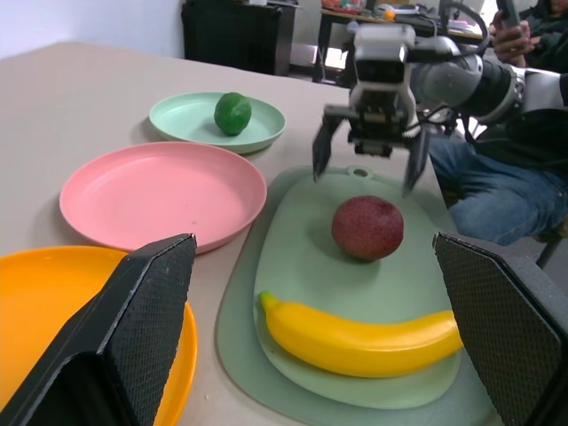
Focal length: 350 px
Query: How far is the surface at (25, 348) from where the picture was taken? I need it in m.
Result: About 0.219 meters
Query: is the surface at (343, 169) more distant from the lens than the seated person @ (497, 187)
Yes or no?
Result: No
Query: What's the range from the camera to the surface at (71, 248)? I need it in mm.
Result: About 272 millimeters
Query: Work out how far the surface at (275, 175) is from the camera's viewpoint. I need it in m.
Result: About 0.431 meters
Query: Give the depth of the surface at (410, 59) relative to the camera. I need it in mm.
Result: About 287 millimeters
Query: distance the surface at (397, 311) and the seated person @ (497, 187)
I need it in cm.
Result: About 76.4 centimeters
